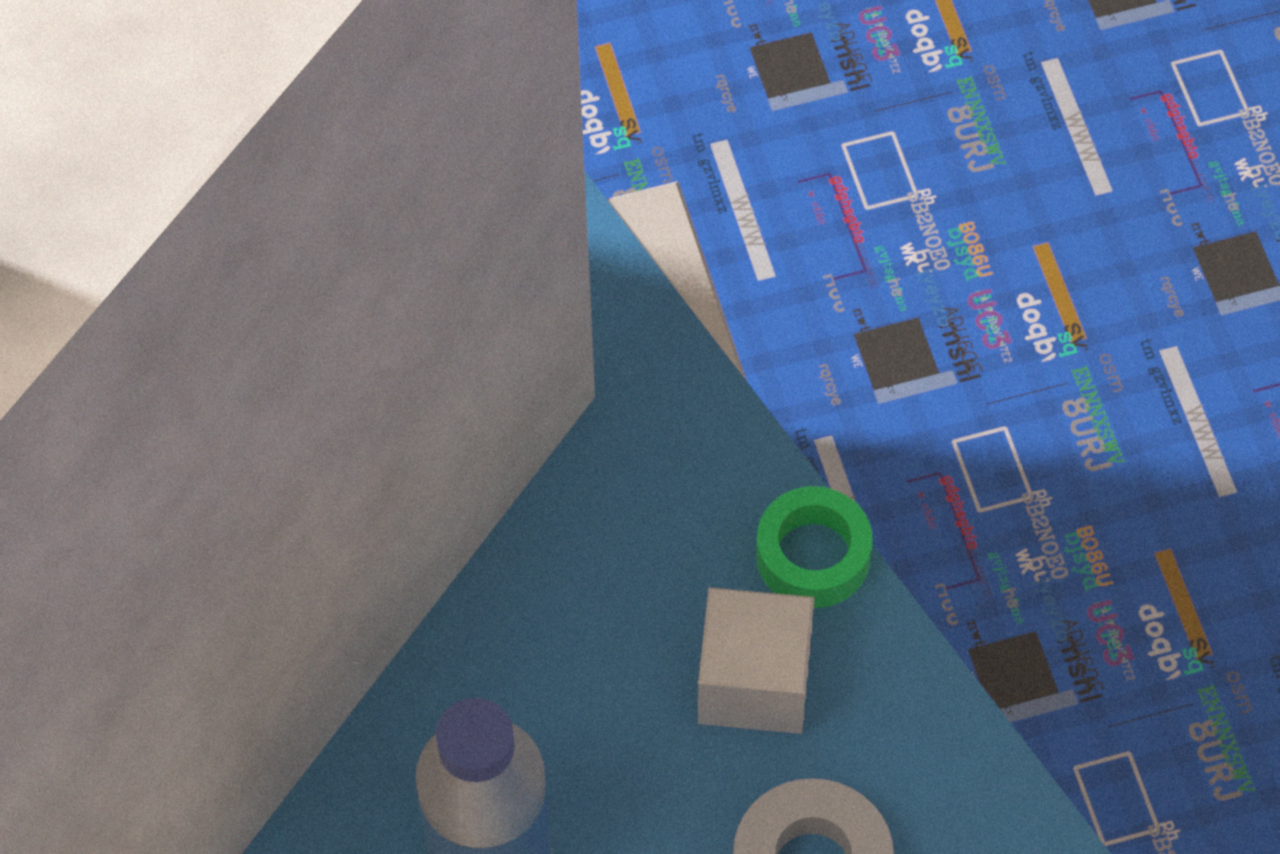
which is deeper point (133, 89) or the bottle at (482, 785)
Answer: the bottle at (482, 785)
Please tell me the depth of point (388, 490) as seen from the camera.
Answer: 139 cm
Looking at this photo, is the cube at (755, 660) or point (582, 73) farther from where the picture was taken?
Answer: point (582, 73)
